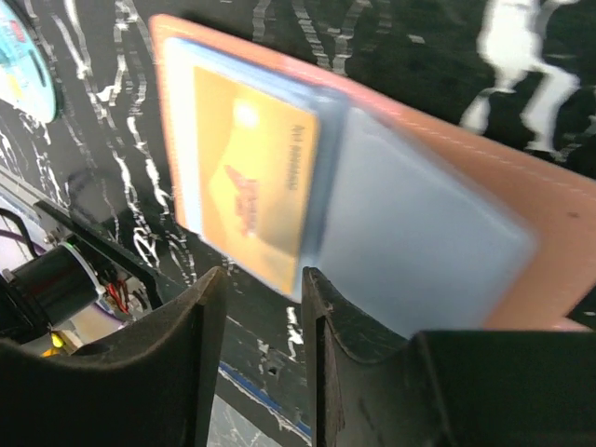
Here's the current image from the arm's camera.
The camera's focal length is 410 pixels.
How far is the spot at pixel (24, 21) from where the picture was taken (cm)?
That's 22.5 centimetres.
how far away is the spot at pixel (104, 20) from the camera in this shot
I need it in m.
0.177 metres, roughly.
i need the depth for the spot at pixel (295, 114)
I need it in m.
It's roughly 0.122 metres from the lens.
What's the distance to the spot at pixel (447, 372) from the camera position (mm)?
The camera is 33 millimetres from the spot at pixel (447, 372).
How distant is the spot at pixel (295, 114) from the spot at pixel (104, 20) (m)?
0.118 metres or so.
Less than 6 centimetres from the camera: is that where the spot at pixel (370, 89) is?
Nope
